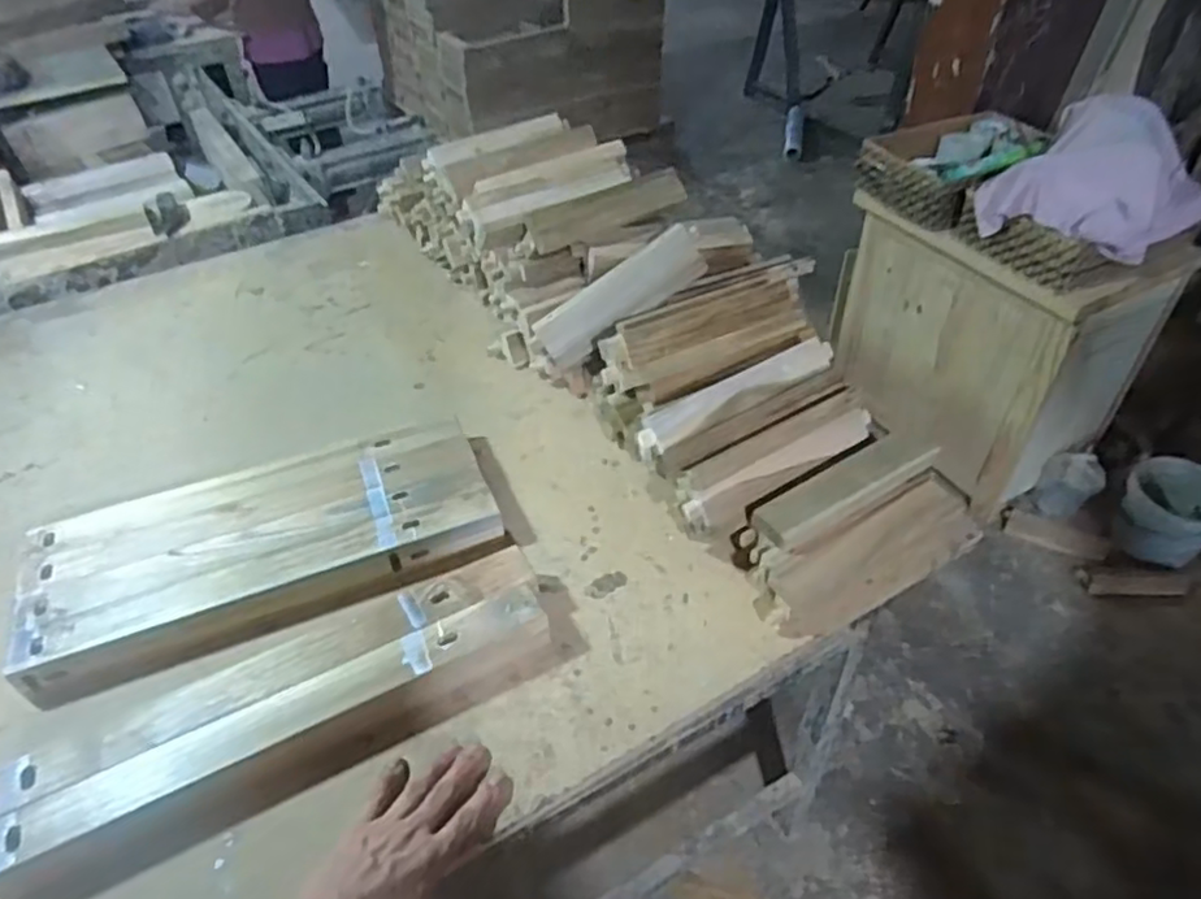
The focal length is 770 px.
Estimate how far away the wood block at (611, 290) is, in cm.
91.8
